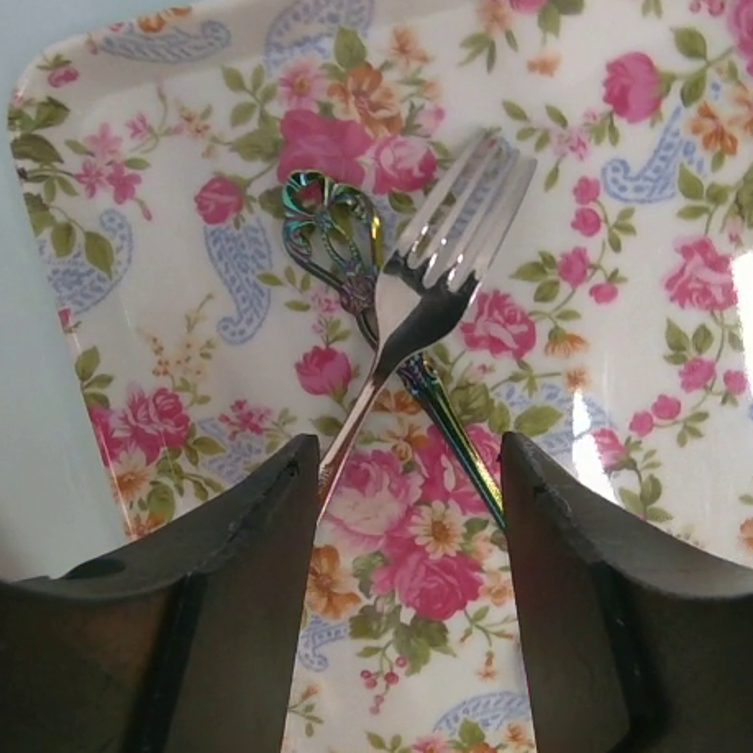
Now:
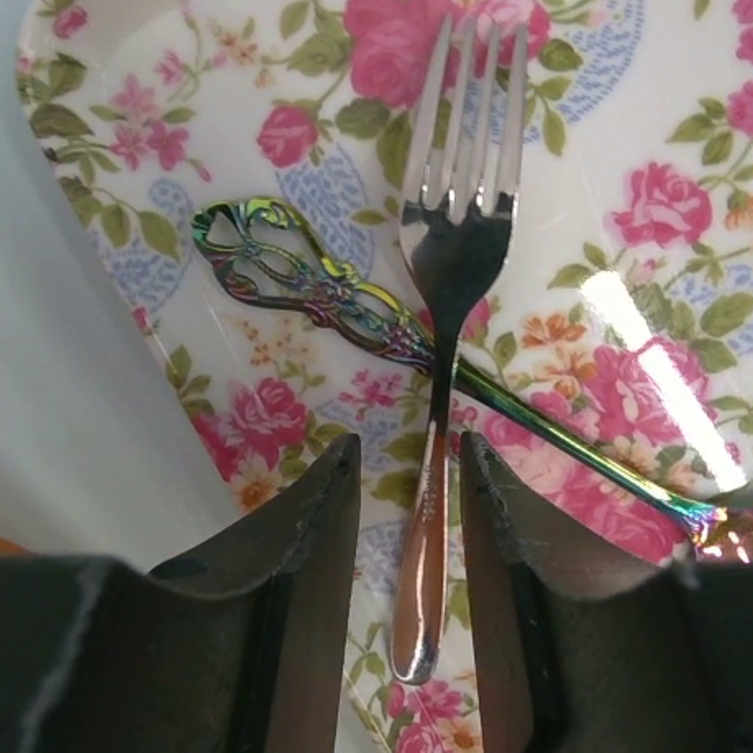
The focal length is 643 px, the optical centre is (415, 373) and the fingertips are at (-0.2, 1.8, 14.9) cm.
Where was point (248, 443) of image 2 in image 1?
[133, 438]
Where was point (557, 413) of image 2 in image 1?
[390, 470]
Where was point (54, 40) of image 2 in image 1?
[47, 87]
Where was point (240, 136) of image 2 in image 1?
[181, 192]
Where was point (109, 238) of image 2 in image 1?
[54, 248]
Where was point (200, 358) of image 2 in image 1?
[109, 360]
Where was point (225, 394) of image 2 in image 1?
[123, 393]
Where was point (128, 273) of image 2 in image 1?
[64, 279]
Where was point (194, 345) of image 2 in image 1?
[106, 348]
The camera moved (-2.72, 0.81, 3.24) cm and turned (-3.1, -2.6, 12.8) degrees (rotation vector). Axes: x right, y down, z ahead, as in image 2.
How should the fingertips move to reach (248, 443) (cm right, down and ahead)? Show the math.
In image 1: (133, 438)
Lens distortion: small
With the camera's turn undone = (133, 438) rotated by (3.1, 2.6, -12.8) degrees = (185, 459)
Shift in x = 185 - 248 = -63 px
Pixels from centre = 185 - 415 = -230 px
Depth = (focal length * move right - pixels from centre * move ahead) / shift = (643 * (-2.72) - (-230) * 3.24) / (-63) = (-1748.96 - (-745.2)) / (-63) = -1003.76 / (-63) = 15.9 cm
Right of the camera = (x - centre x) * depth / focal length = (248 - 415) * 15.9 / 643 = -4.1 cm
Down from the camera = (y - centre y) * depth / focal length = (443 - 373) * 15.9 / 643 = 1.7 cm
From the fingertips = (right, down, depth) - fingertips = (-4.1, 1.7, 15.9) - (-0.2, 1.8, 14.9) = (-3.9, -0.1, 1.0) cm
Between the fingers? maybe
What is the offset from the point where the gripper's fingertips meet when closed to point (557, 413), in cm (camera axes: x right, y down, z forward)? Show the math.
In image 1: (390, 470)
Lens distortion: small
With the camera's turn undone = (390, 470) rotated by (3.1, 2.6, -12.8) degrees = (437, 435)
Shift in x = 437 - 557 = -120 px
Pixels from centre = 437 - 415 = 22 px
Depth = (focal length * move right - pixels from centre * move ahead) / shift = (643 * (-2.72) - 22 * 3.24) / (-120) = (-1748.96 - 71.28) / (-120) = -1820.24 / (-120) = 15.2 cm
Right of the camera = (x - centre x) * depth / focal length = (557 - 415) * 15.2 / 643 = 3.4 cm
Down from the camera = (y - centre y) * depth / focal length = (413 - 373) * 15.2 / 643 = 0.9 cm
From the fingertips = (right, down, depth) - fingertips = (3.4, 0.9, 15.2) - (-0.2, 1.8, 14.9) = (3.6, -0.9, 0.3) cm
Between the fingers? maybe
